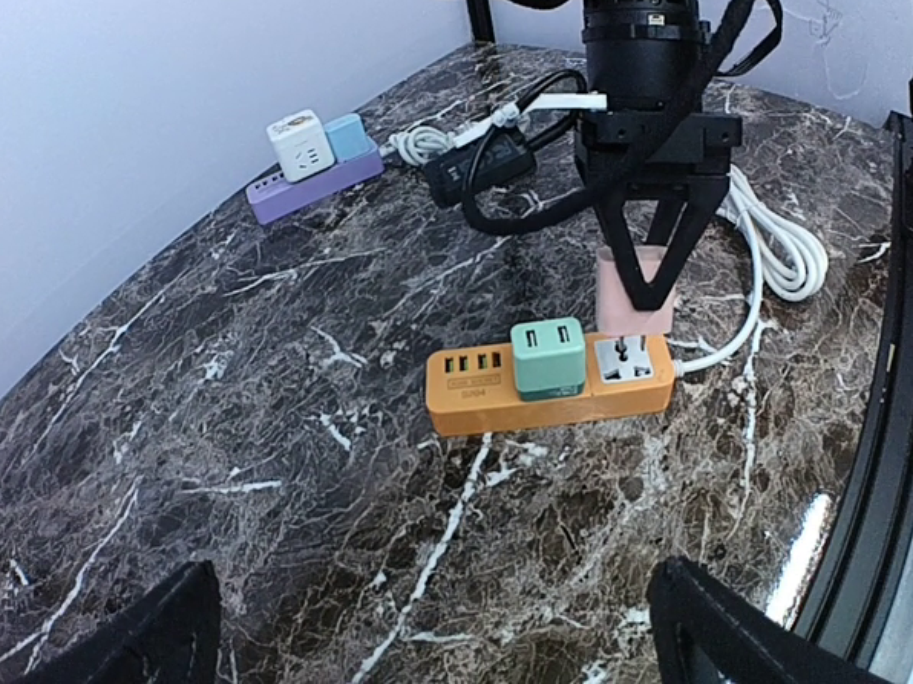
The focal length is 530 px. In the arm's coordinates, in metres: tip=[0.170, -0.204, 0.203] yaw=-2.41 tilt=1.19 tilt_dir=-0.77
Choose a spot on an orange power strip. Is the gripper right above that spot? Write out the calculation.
Orange power strip: at (474, 400)
Where the gripper would land: (507, 673)
Error right in the picture ≈ -0.007 m
Error up in the picture ≈ 0.160 m
Picture right, in the arm's axes = (cos(yaw), sin(yaw)) = (cos(-2.41), sin(-2.41)) = (-0.744, -0.668)
Picture up, in the arm's axes = (-sin(yaw), cos(yaw)) = (0.668, -0.744)
Move = error right · picture right + error up · picture up = -0.007 · (-0.744, -0.668) + 0.160 · (0.668, -0.744) = (0.112, -0.114) m
Target = tip + move = (0.170, -0.204) + (0.112, -0.114) = (0.282, -0.318) m
Distance to move = √(0.112² + (-0.114)²) = 0.160 m
Lined up (within 0.02 m)? 0.160 ≥ 0.02, so no
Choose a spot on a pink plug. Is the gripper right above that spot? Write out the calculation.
Pink plug: at (619, 320)
Where the gripper would land: (507, 673)
Error right in the picture ≈ 0.079 m
Error up in the picture ≈ 0.156 m
Picture right, in the arm's axes = (cos(yaw), sin(yaw)) = (cos(-2.41), sin(-2.41)) = (-0.744, -0.668)
Picture up, in the arm's axes = (-sin(yaw), cos(yaw)) = (0.668, -0.744)
Move = error right · picture right + error up · picture up = 0.079 · (-0.744, -0.668) + 0.156 · (0.668, -0.744) = (0.045, -0.169) m
Target = tip + move = (0.170, -0.204) + (0.045, -0.169) = (0.215, -0.373) m
Distance to move = √(0.045² + (-0.169)²) = 0.175 m
Lined up (within 0.02 m)? 0.175 ≥ 0.02, so no
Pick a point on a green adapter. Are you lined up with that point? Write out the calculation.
Green adapter: at (549, 348)
Where the gripper would land: (507, 673)
Error right in the picture ≈ 0.040 m
Error up in the picture ≈ 0.156 m
Picture right, in the arm's axes = (cos(yaw), sin(yaw)) = (cos(-2.41), sin(-2.41)) = (-0.744, -0.668)
Picture up, in the arm's axes = (-sin(yaw), cos(yaw)) = (0.668, -0.744)
Move = error right · picture right + error up · picture up = 0.040 · (-0.744, -0.668) + 0.156 · (0.668, -0.744) = (0.074, -0.143) m
Target = tip + move = (0.170, -0.204) + (0.074, -0.143) = (0.244, -0.347) m
Distance to move = √(0.074² + (-0.143)²) = 0.161 m
Lined up (within 0.02 m)? 0.161 ≥ 0.02, so no
